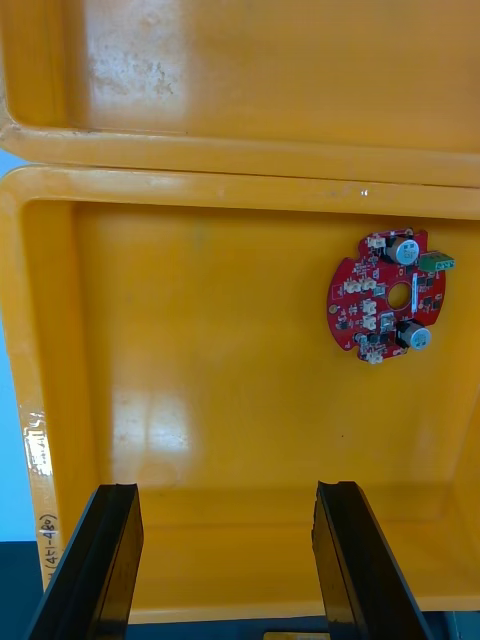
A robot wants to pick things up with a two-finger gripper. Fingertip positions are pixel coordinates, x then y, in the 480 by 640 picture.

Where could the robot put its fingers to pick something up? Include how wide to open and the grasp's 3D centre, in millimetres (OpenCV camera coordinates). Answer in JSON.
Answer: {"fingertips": [[316, 282], [429, 319]], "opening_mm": 90, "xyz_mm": [100, -6, 271]}

